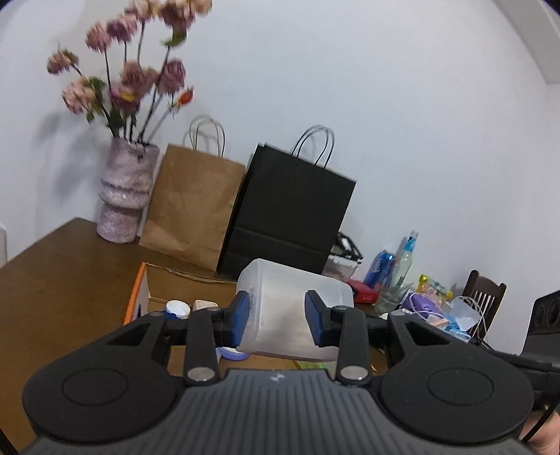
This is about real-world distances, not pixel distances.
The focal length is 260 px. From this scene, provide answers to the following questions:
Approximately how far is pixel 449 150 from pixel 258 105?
0.72m

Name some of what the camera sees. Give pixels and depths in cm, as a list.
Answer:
- translucent plastic container (292, 308): 15.2 cm
- black paper bag (291, 214): 61.8 cm
- wooden table (60, 273): 34.0 cm
- blue-and-white cap (177, 309): 39.1 cm
- brown paper bag (193, 210): 60.1 cm
- open cardboard box (140, 298): 32.3 cm

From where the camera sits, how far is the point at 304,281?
0.17 metres

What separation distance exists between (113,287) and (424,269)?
3.375 feet

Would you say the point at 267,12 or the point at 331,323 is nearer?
the point at 331,323

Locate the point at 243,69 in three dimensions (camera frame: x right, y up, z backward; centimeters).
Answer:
(-9.4, 43.0, -58.5)

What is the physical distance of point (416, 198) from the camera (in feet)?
2.69

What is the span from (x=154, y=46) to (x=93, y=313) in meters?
0.65

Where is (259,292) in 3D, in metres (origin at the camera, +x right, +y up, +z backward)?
(-0.011, -0.035, -0.150)

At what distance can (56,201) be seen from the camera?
0.56m

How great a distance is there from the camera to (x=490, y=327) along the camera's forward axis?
1.04m

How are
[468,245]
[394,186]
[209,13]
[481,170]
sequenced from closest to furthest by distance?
[209,13]
[394,186]
[481,170]
[468,245]

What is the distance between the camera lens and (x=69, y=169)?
547 millimetres

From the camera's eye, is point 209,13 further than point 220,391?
Yes

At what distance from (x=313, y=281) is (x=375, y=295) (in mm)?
684

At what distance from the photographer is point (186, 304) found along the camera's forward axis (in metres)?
0.41

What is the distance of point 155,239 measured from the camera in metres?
0.59

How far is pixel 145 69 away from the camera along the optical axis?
0.37m
